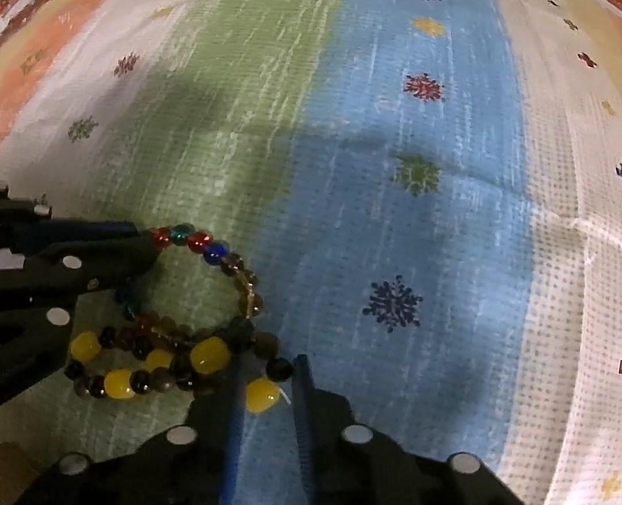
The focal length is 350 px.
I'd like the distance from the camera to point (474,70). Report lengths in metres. The camera is separated from point (474,70) by 0.174m.
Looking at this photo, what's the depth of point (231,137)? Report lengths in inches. Point (231,137) lies at roughly 6.4in from the camera.
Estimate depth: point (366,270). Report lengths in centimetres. Point (366,270) sits 13.7cm from the camera.
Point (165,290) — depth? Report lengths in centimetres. The camera is separated from point (165,290) by 13.9cm.
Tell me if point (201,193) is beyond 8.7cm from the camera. Yes
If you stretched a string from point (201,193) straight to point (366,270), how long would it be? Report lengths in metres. Straight-line distance, point (201,193) to point (366,270): 0.080m.
